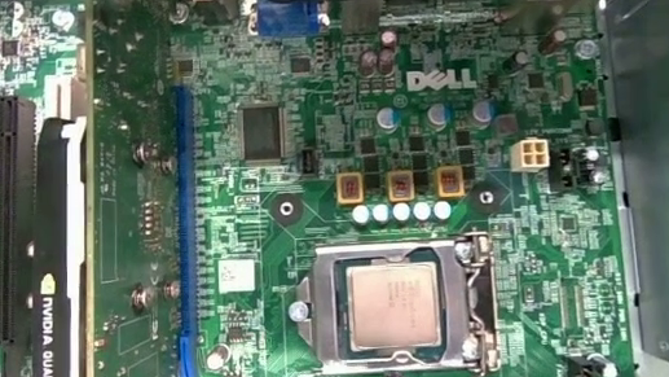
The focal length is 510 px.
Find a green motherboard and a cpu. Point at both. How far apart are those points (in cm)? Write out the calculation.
Green motherboard: at (450, 118), depth ≈ 19.5 cm
Cpu: at (394, 308), depth ≈ 18.3 cm
Offset across the image ≈ 7.3 cm
Depth offset = 19.5 − 18.3 = 1.2 cm
Total distance = √(offset across the image² + depth offset²) = √(7.3² + 1.2²) = 7.4 cm
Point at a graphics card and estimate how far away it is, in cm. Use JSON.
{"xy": [64, 327], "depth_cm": 11.9}
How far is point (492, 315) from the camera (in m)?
0.187
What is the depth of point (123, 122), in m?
0.139
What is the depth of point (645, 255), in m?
0.194
